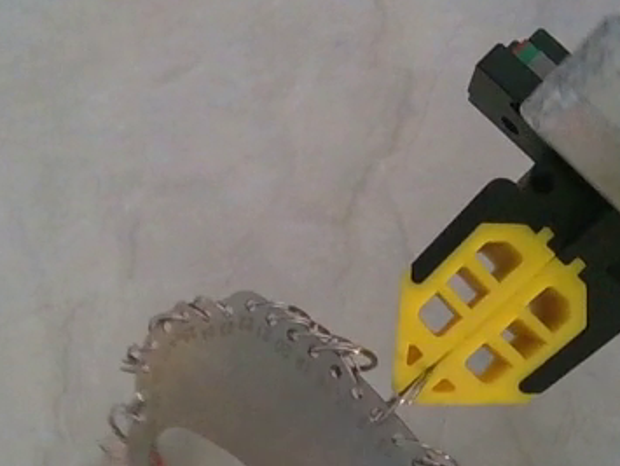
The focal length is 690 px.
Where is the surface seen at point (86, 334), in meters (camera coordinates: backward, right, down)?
(-0.318, -0.103, 0.047)

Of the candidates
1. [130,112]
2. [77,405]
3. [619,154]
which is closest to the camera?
[619,154]

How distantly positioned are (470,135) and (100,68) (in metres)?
0.24

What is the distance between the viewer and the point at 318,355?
20.9 cm

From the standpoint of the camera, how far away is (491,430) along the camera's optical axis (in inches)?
11.52

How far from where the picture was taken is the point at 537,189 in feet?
0.60

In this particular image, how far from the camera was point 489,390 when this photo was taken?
0.19 m

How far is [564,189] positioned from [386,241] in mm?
189

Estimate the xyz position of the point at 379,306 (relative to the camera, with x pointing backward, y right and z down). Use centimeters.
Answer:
(-33.5, 3.4, 3.6)

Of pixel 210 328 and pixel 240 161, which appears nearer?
pixel 210 328

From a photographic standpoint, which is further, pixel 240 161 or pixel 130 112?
pixel 130 112

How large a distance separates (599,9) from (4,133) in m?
0.44

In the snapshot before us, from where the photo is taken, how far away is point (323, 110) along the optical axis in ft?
1.43

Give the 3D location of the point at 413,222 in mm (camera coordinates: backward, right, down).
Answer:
(-374, 56, -5)

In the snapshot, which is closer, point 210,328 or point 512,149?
point 210,328

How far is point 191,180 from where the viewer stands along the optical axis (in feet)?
1.28

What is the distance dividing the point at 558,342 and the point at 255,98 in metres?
0.30

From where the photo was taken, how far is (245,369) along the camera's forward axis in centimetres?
22.7

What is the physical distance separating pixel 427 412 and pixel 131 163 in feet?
0.72

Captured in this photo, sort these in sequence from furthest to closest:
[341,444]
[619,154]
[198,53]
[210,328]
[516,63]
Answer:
[198,53] > [210,328] > [341,444] > [516,63] > [619,154]

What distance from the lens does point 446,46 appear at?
0.49m

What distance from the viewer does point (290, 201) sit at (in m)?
0.38

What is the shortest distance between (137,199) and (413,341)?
22.6cm
